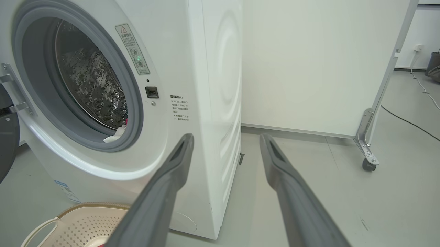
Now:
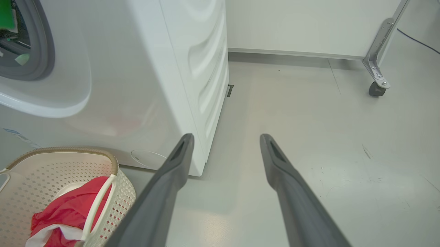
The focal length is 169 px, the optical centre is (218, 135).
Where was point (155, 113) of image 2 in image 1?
[195, 185]
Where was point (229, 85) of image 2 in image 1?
[241, 154]
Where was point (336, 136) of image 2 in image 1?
[336, 206]
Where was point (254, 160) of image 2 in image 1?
[264, 226]
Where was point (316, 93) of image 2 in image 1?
[316, 165]
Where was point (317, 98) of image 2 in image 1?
[317, 170]
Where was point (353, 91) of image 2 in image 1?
[349, 165]
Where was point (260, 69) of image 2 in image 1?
hidden
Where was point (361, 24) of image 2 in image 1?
[347, 113]
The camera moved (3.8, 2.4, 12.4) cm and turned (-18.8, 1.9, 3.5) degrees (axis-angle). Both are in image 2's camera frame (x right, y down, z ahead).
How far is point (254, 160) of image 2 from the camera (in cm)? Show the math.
Match in image 1: (264, 226)
Lens distortion: small
Corrected for the turn = (264, 226) rotated by (18.8, -1.9, -3.5) degrees = (257, 161)
Disparity in x = 257 − 254 = 3 px, too small to triangulate
Depth by eye ≈ 51.2 cm
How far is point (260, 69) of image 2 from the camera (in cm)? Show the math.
Match in image 1: hidden, so can't triangulate
Depth by eye ≈ 84.0 cm
